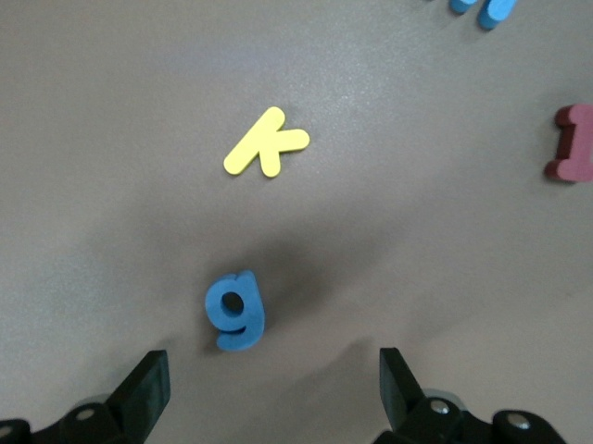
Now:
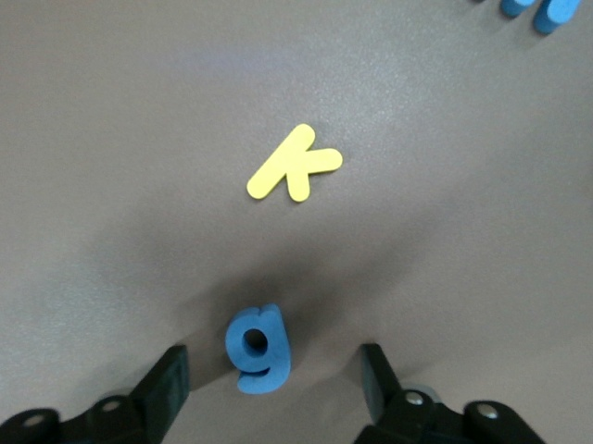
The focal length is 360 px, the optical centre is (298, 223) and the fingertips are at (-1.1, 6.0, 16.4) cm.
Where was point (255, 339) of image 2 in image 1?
[232, 301]
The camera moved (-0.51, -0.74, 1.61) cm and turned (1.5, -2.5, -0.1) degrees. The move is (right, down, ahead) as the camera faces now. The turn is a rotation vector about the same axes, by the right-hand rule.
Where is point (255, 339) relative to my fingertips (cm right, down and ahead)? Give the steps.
In image 1: (232, 301)
Lens distortion: small
With the camera's turn undone = (232, 301) rotated by (-1.5, 2.5, 0.1) degrees = (248, 310)
Disparity in y = 310 − 339 = -29 px
Pixels from centre = 310 − 223 = 87 px
Depth = (focal length × move down − pixels from centre × move ahead) ÷ disparity = (360 × (-0.74) − 87 × 1.61) ÷ (-29) = (-266.4 − 140.07) ÷ (-29) = -406.47 ÷ (-29) = 14.0 cm
Right of the camera = (x − centre x) × depth ÷ focal length = (255 − 298) × 14.0 ÷ 360 = -1.7 cm
Down from the camera = (y − centre y) × depth ÷ focal length = (339 − 223) × 14.0 ÷ 360 = 4.5 cm
From the fingertips = (right, down, depth) − fingertips = (-1.7, 4.5, 14.0) − (-1.1, 6.0, 16.4) = (-0.6, -1.5, -2.4) cm
Would the fingertips close on that exact spot? maybe
